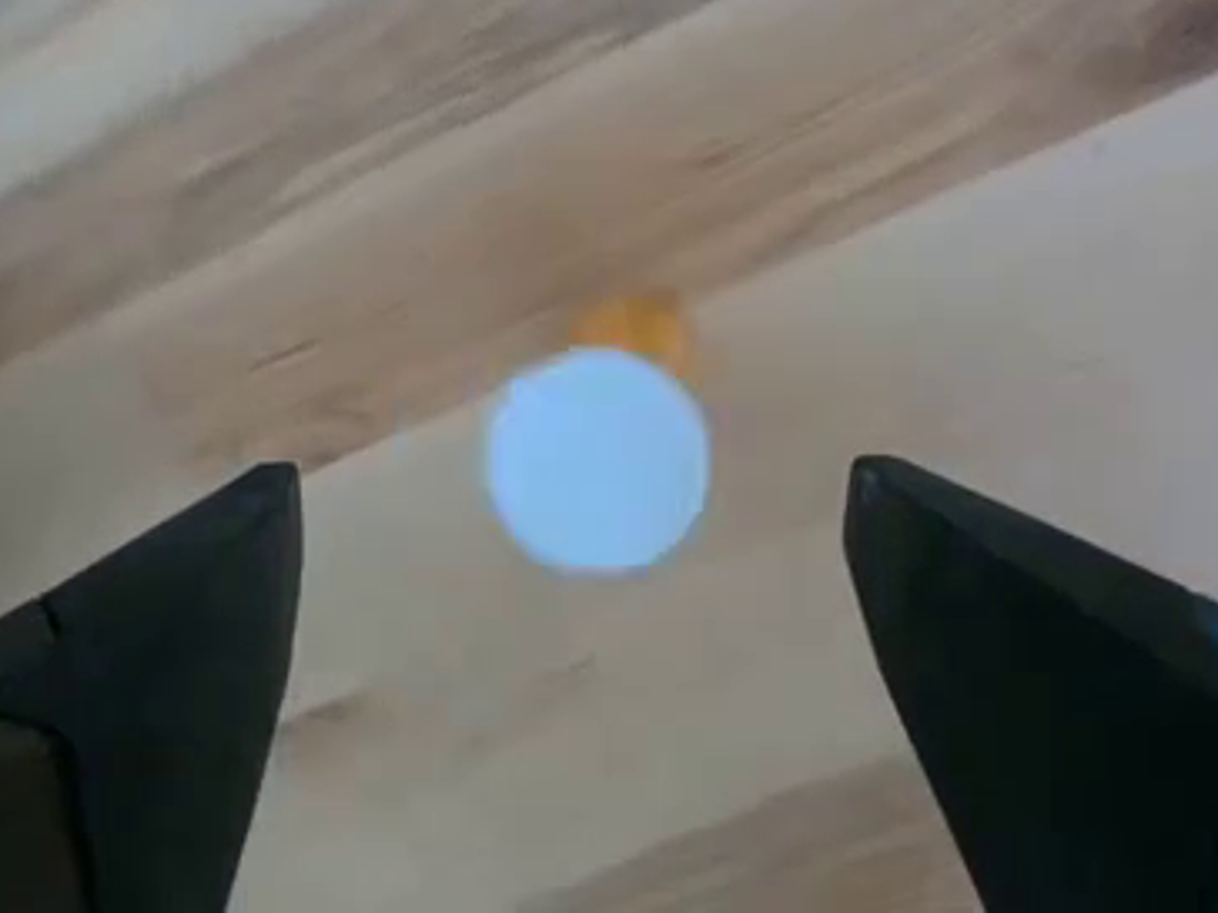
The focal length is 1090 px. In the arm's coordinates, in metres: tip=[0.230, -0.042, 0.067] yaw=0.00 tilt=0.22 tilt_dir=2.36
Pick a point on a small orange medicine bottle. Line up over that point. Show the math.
Small orange medicine bottle: pixel (597, 463)
Spot straight below the gripper: (584, 453)
Gap right in the picture ~ 0.002 m
Gap up in the picture ~ -0.001 m
Picture right, in the arm's axes = (cos(yaw), sin(yaw)) = (cos(0.00), sin(0.00)) = (1.000, 0.000)
Picture up, in the arm's axes = (-sin(yaw), cos(yaw)) = (0.000, 1.000)
Move = gap right * picture right + gap up * picture up = 0.002 * (1.000, 0.000) + (-0.001) * (0.000, 1.000) = (0.002, -0.001) m
Target = tip + move = (0.230, -0.042) + (0.002, -0.001) = (0.232, -0.043) m
Distance to move = sqrt(0.002**2 + (-0.001)**2) = 0.002 m
Lined up before the move (within 0.02 m)? 0.002 < 0.02, so yes
